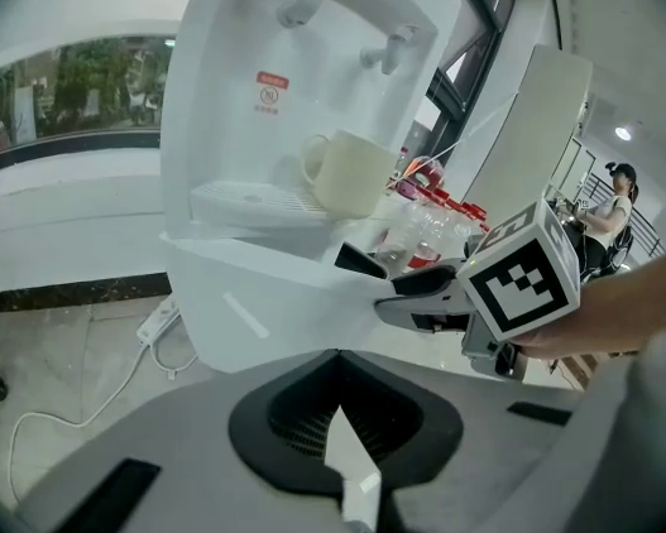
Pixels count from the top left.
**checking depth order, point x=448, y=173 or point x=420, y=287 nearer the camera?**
point x=420, y=287

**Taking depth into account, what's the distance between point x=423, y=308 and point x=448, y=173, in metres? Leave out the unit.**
1.384

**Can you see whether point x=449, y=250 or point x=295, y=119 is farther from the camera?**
point x=449, y=250

